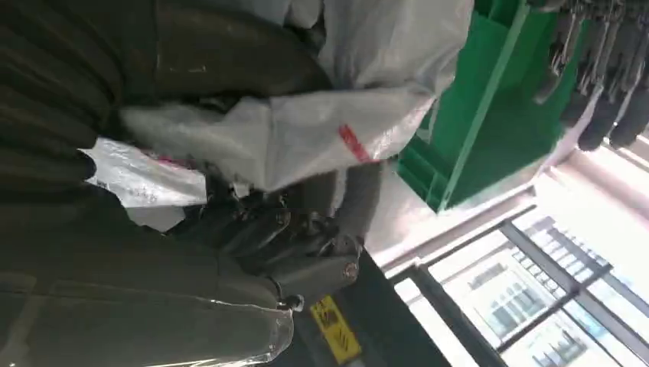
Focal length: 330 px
1 m — is pixel (504, 174) closer than that to the camera?
A: Yes B: No

A

